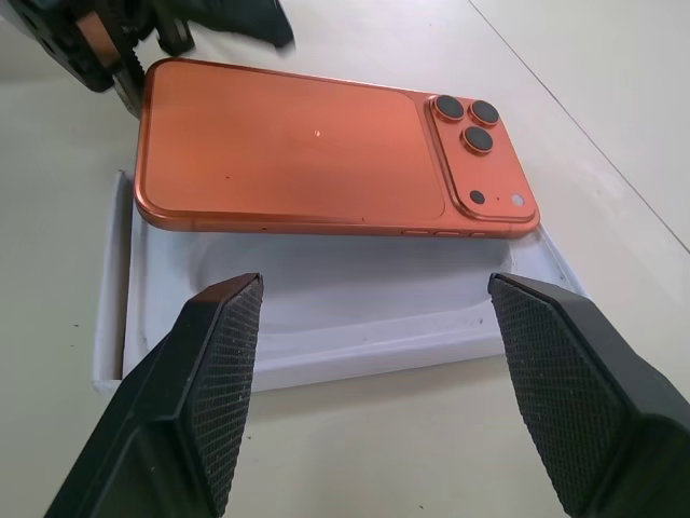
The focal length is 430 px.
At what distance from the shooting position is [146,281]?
0.164m

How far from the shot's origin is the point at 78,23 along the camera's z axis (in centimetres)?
14.1

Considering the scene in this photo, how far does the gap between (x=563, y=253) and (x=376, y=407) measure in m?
0.130

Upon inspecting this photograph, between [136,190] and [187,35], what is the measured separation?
83 mm

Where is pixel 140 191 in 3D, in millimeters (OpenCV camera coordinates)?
(-65, -22, 138)

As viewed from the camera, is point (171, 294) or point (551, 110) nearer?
point (171, 294)

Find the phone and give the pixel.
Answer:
(302, 140)

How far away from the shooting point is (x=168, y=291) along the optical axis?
163 mm

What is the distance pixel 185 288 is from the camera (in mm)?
165

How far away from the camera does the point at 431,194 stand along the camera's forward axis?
0.571 ft

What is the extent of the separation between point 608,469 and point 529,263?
156mm

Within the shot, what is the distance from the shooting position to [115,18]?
147mm

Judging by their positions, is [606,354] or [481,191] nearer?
[606,354]

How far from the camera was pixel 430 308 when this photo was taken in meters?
0.181

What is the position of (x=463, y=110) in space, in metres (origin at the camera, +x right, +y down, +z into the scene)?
(0.060, -0.072, 0.207)

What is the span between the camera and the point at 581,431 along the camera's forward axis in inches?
2.58

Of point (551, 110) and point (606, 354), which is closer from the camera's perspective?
point (606, 354)
